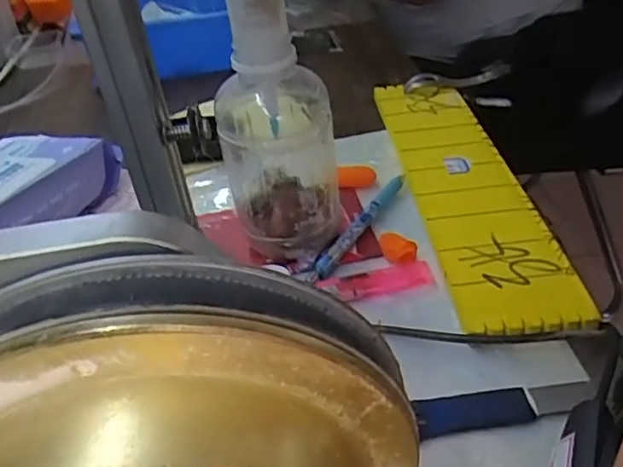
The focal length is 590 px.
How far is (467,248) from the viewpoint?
40.3 centimetres

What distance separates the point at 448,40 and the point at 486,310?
1.705 feet

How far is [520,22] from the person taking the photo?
0.748 meters

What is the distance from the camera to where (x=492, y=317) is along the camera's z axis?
35.4 centimetres

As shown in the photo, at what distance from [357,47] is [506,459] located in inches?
25.93

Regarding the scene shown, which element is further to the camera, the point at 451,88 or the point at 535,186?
the point at 535,186

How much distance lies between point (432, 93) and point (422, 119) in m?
0.047

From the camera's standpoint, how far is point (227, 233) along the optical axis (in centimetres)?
47.8

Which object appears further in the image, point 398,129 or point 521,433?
point 398,129

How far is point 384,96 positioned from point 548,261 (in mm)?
278

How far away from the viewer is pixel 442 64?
848 millimetres

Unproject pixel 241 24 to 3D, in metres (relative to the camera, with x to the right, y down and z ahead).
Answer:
(-0.041, -0.123, 0.345)

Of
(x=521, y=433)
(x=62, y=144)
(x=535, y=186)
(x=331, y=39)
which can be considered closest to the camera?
(x=521, y=433)

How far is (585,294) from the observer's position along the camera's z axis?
362mm

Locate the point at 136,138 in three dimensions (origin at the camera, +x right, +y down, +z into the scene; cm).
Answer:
(-8.5, -4.6, 28.5)

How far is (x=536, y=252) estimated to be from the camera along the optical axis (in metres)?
0.393

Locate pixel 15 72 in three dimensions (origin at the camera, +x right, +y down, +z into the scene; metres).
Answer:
(-0.408, -0.223, 0.809)

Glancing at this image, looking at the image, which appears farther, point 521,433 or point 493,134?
point 493,134

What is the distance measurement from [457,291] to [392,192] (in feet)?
0.434

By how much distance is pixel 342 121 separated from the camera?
2.006ft

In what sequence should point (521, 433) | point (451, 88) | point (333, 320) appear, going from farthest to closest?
point (451, 88), point (521, 433), point (333, 320)

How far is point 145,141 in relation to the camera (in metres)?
0.287
